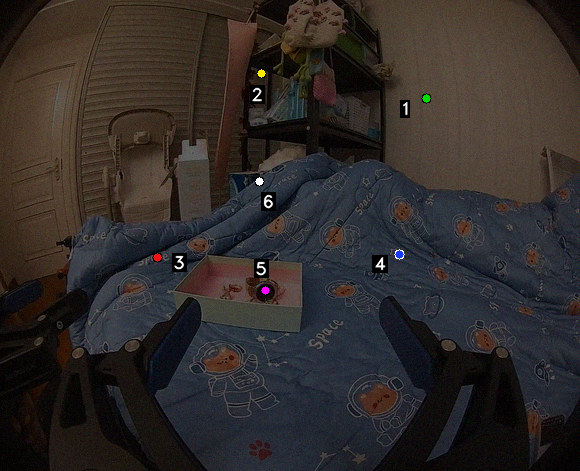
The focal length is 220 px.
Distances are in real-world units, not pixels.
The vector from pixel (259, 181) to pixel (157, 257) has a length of 38 cm.
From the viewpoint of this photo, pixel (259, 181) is 68 cm away.
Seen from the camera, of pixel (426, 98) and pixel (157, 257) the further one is pixel (426, 98).
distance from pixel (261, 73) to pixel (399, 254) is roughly 217 cm
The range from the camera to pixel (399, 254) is 51 cm.
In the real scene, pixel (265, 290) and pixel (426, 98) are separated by 149 cm, point to point.
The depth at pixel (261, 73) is 180 cm.
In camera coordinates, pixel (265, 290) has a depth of 37 cm.
